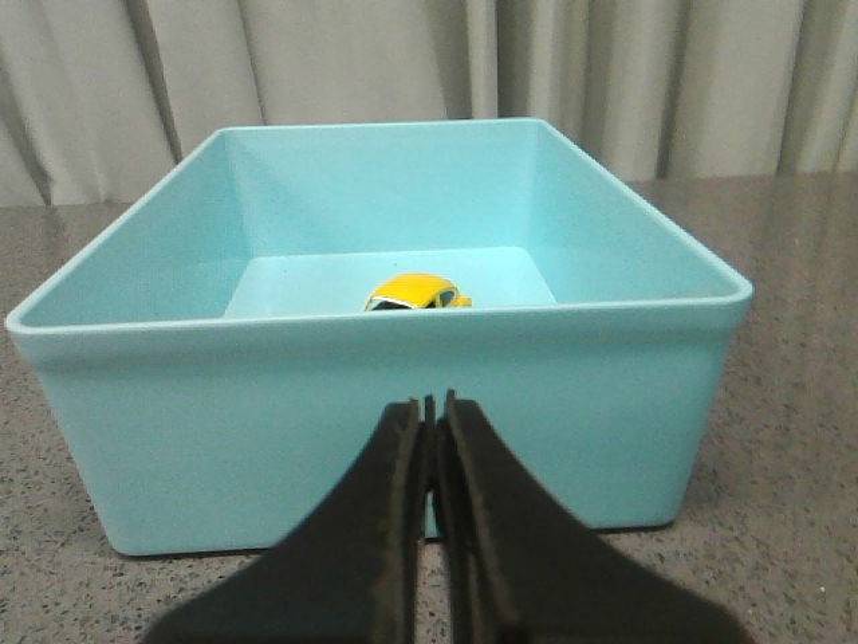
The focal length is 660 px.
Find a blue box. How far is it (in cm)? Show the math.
Pixel: (219, 376)
Edges: (20, 350), (745, 309)
Size in pixels = √((745 - 20)² + (350 - 309)²) = 726 px
Physical size ≈ 22.5 cm
Distance from the camera = focal length · physical size / size in pixels = 660 · 22.5 / 726 = 20.5 cm
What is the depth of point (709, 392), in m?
0.229
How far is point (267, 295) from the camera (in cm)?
45.0
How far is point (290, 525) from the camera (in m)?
0.243
